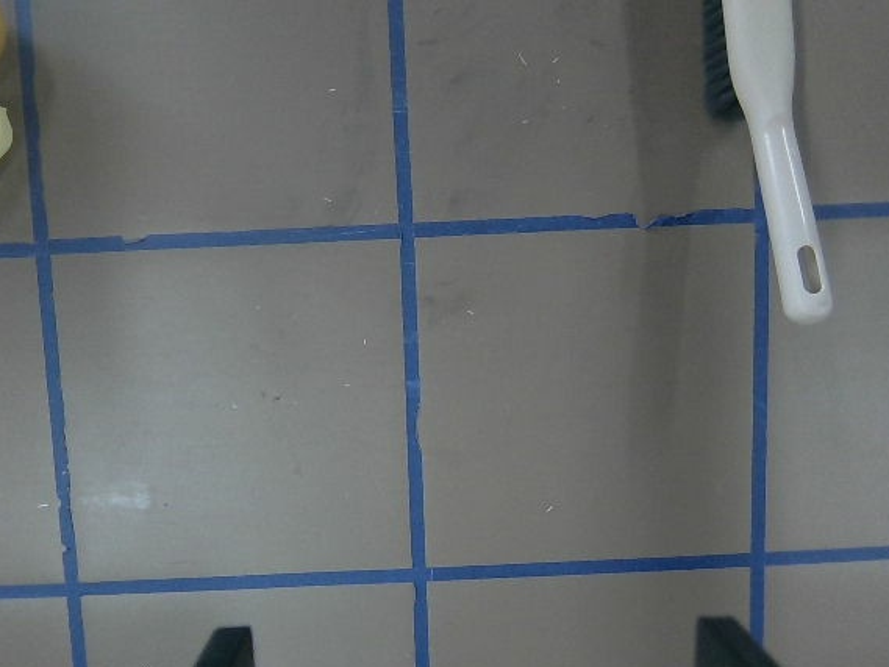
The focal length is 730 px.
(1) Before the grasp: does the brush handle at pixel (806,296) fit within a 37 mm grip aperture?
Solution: Yes.
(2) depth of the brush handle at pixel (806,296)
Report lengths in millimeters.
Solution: ~398 mm.
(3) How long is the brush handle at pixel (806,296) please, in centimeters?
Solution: ~12.0 cm.
